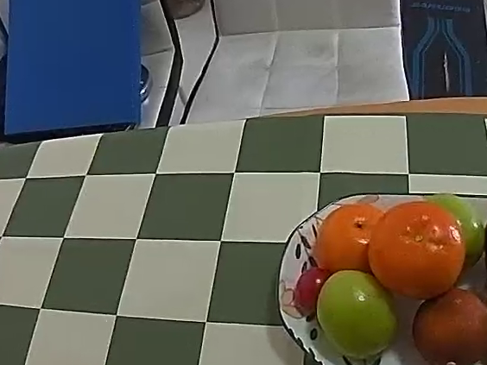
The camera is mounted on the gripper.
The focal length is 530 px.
### Scanning the photo from the right edge inward, does the green apple @ (355,311) show up earlier than the brown fruit @ (452,330)?
No.

### Would pushing the brown fruit @ (452,330) toward the green apple @ (355,311) send it rightward in this image?
No.

